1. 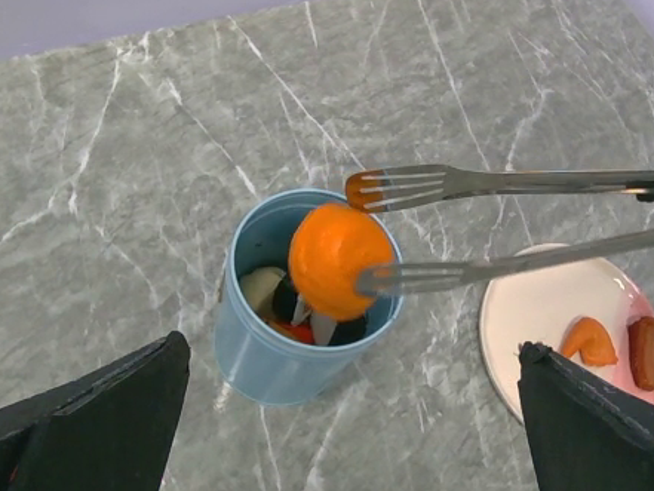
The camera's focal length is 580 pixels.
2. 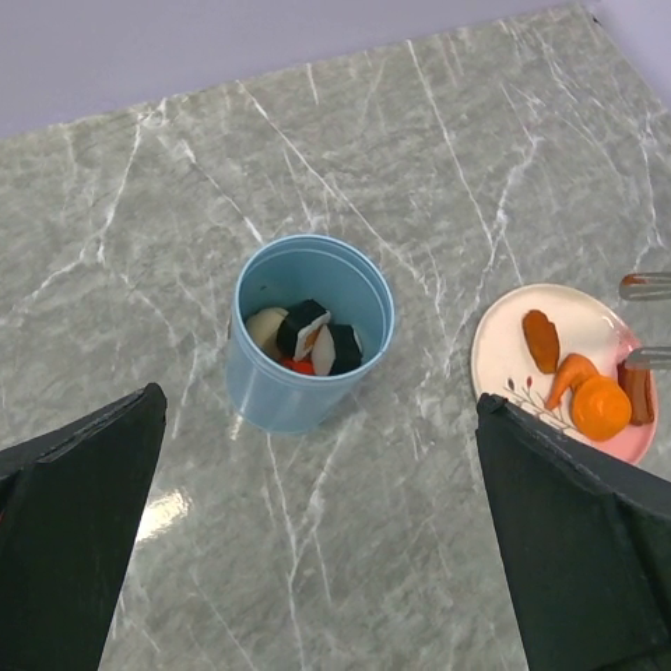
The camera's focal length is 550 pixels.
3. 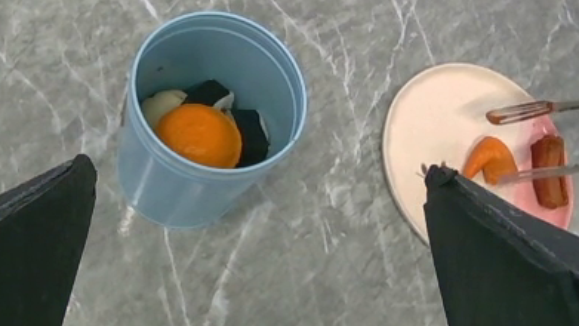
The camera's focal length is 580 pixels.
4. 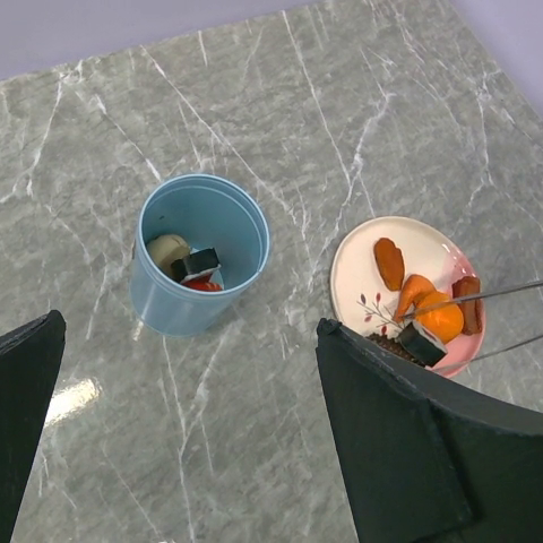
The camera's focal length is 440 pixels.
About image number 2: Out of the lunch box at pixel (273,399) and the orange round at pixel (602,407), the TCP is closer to the lunch box.
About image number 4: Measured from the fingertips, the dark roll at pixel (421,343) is 15.9 inches away.
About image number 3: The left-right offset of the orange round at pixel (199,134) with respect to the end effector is 1.9 inches left.
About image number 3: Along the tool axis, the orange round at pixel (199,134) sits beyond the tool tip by 5.8 inches.
